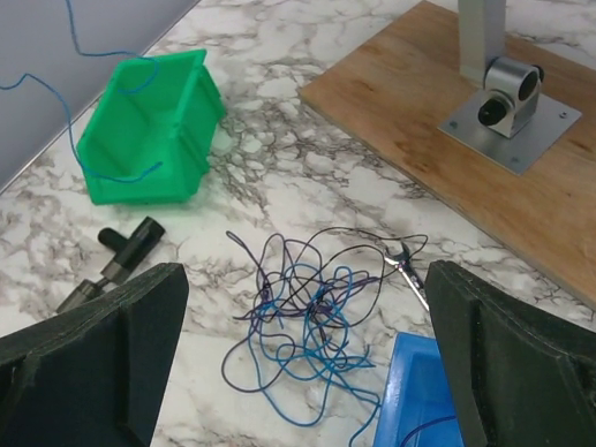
**Estimate the extra distance from the camera to the spot at pixel (187, 190) compared with the spot at pixel (129, 396). (in centimeters)**
37.5 cm

**Who's closer to the camera, the spot at pixel (183, 301) or the spot at pixel (152, 374)?**
the spot at pixel (152, 374)

**How far does the camera sit from the spot at pixel (521, 40), in centimeters?**
50.0 cm

**please estimate depth for the spot at pixel (302, 89)
(in centimeters)**
55.3 cm

**The spot at pixel (152, 374) is how far from the spot at pixel (187, 190), in centimeters?**
37.7 cm

**what is distance between the spot at pixel (302, 89) and the spot at pixel (521, 40)
(in centimeters)**
26.1 cm

**Quick one: depth of the spot at pixel (319, 232), in centimeters?**
44.9 cm

